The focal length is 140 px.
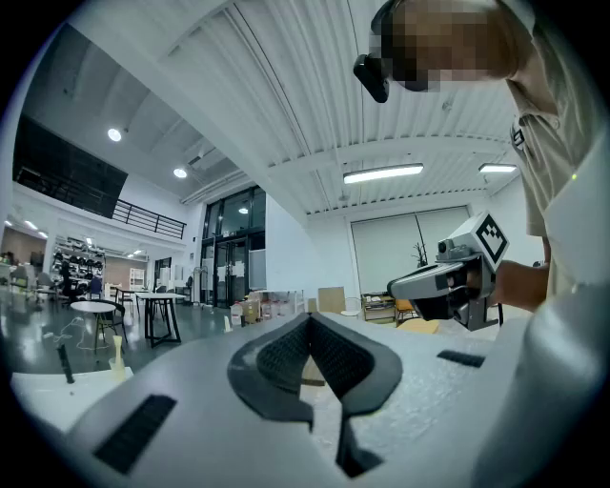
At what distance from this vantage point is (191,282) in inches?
195.74

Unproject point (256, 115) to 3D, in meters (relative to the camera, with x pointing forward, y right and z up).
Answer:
(1.210, -0.532, 1.369)

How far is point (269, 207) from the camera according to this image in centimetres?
440.0

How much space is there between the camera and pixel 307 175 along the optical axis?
2.313 metres

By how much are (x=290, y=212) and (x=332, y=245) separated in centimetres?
135.6

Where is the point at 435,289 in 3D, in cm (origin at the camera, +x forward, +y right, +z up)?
(13.6, 15.7, -5.7)

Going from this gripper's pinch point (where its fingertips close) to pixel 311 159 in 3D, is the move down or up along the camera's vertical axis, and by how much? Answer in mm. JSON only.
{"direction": "up", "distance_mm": 1216}

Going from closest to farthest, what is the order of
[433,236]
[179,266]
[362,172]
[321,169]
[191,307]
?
[362,172] → [321,169] → [433,236] → [191,307] → [179,266]

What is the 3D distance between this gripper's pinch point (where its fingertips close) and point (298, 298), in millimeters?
3271

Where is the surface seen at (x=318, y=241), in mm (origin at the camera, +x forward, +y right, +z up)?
(3719, 330, 18)

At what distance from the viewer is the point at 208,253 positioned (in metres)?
5.454

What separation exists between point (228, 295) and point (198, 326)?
7.063 feet

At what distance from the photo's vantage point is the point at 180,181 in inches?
197.06

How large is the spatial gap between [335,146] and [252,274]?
4.315m

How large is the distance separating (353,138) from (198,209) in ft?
23.030

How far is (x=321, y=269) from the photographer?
3.558 meters

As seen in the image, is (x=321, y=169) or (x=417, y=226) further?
(x=417, y=226)

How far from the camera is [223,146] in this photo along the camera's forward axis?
1264 millimetres

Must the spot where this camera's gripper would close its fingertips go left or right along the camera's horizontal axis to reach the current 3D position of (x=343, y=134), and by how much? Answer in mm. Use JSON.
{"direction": "right", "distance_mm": 465}

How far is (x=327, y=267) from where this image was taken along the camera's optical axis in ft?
11.561

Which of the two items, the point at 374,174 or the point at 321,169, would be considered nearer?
the point at 374,174

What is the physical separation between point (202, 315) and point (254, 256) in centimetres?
243.2

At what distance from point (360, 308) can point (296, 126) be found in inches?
141.79

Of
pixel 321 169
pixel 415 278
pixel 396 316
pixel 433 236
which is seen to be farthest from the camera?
pixel 433 236

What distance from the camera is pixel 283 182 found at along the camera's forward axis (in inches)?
94.75

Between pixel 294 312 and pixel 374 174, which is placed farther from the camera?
pixel 294 312

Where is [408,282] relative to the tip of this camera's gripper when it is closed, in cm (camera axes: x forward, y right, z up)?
(4.8, 12.3, 0.2)
